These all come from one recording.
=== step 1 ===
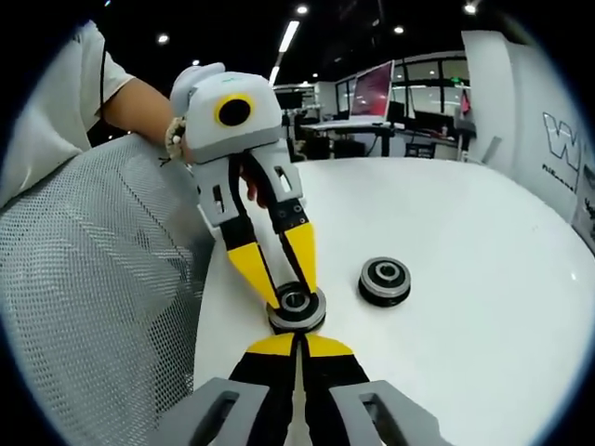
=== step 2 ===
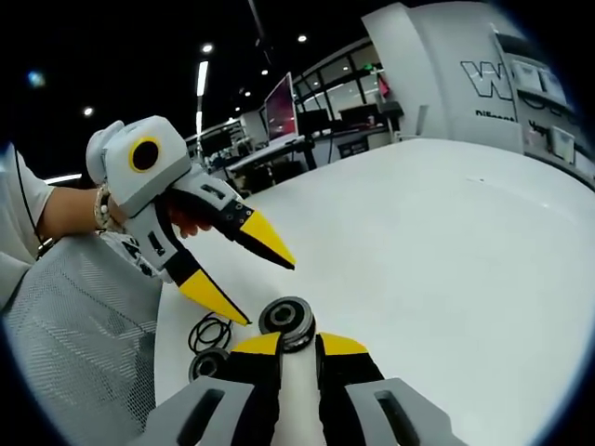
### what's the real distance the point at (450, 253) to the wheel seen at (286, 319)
16.2 cm

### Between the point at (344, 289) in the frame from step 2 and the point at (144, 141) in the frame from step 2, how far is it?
20.2 cm

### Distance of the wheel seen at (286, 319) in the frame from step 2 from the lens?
13.0 cm

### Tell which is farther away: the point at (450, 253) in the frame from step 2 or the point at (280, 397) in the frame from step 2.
the point at (450, 253) in the frame from step 2

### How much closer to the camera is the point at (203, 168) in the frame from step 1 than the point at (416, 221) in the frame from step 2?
7.6 cm

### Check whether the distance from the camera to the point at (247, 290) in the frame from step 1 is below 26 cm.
yes

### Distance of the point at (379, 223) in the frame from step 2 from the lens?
23.0 cm

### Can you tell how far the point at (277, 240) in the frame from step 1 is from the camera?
22.9 cm

